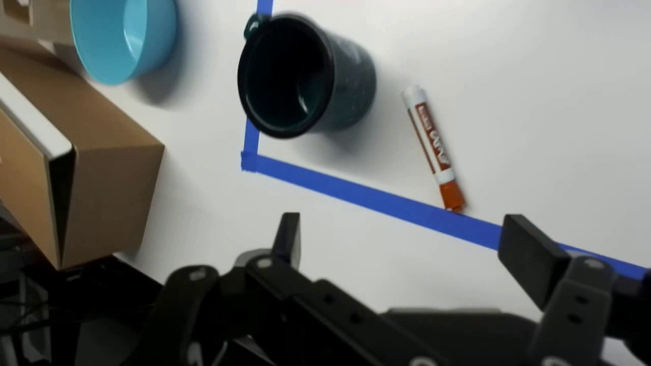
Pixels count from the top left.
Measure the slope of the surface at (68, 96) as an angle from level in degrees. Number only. 86
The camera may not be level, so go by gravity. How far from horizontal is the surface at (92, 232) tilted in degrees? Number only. 89
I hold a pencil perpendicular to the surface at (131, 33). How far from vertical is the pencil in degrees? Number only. 7
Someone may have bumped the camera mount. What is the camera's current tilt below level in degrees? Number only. 56
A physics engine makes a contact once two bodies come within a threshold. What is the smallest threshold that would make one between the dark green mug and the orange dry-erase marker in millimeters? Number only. 26
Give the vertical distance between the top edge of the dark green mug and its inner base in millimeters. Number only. 84
